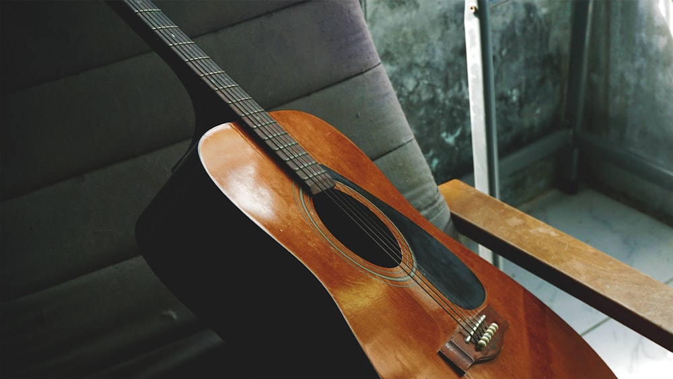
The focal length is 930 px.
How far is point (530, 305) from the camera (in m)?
0.900
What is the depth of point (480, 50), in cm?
106.3
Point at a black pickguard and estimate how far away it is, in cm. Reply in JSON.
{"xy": [431, 256], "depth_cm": 88.3}
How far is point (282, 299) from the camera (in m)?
0.784
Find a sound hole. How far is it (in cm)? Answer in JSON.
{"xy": [357, 228], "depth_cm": 85.3}
